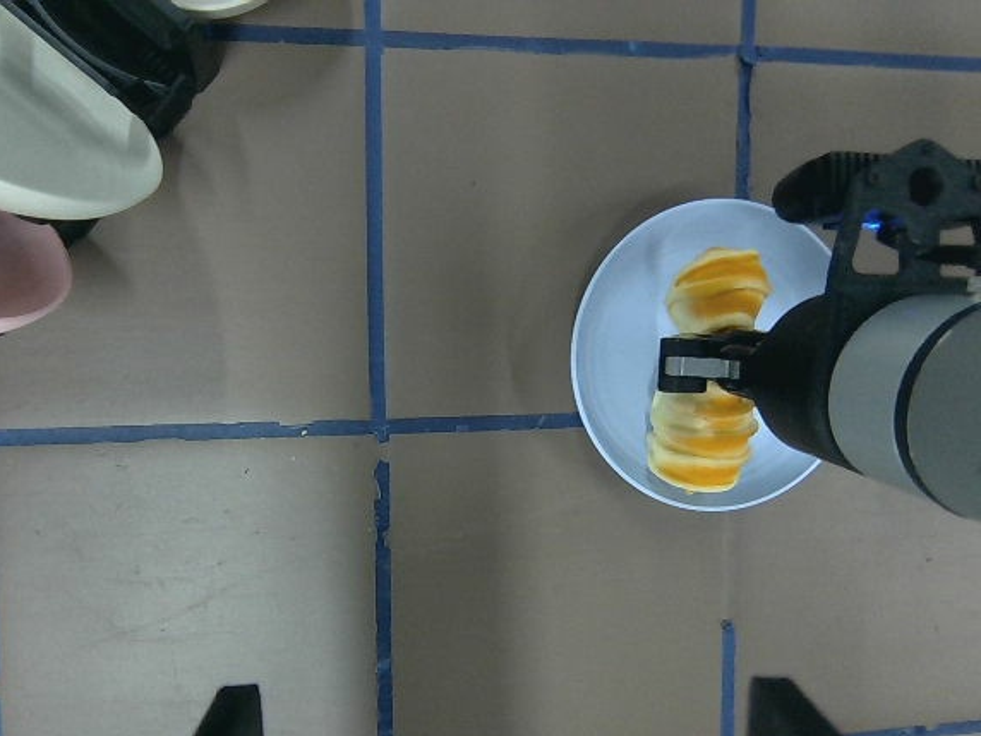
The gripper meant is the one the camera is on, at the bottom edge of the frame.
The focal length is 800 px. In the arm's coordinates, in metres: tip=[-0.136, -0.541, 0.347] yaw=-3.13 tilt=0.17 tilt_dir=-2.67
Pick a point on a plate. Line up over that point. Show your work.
Plate: at (621, 326)
Where the gripper would land: (377, 484)
Error right in the picture ≈ 0.161 m
Error up in the picture ≈ 0.099 m
Picture right, in the arm's axes = (cos(yaw), sin(yaw)) = (cos(-3.13), sin(-3.13)) = (-1.000, -0.012)
Picture up, in the arm's axes = (-sin(yaw), cos(yaw)) = (0.012, -1.000)
Move = error right * picture right + error up * picture up = 0.161 * (-1.000, -0.012) + 0.099 * (0.012, -1.000) = (-0.160, -0.101) m
Target = tip + move = (-0.136, -0.541) + (-0.160, -0.101) = (-0.296, -0.642) m
Length of the move = sqrt((-0.160)^2 + (-0.101)^2) = 0.189 m
Already lined up (within 0.02 m)? 0.189 >= 0.02, so no
